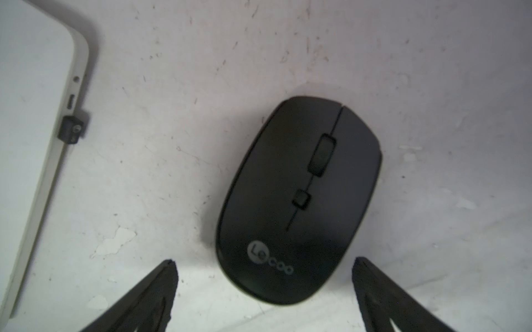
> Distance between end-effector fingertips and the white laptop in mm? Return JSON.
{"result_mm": 155}
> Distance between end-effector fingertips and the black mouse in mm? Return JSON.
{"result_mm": 40}
